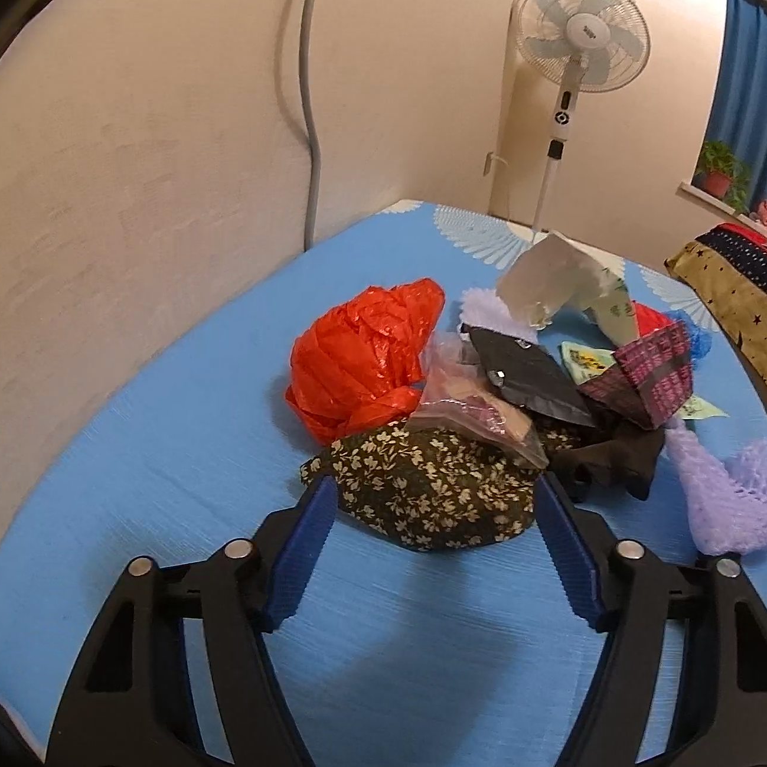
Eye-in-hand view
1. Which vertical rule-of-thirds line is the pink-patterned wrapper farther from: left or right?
left
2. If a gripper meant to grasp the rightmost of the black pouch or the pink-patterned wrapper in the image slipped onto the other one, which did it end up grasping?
the black pouch
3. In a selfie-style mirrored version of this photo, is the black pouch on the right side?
no
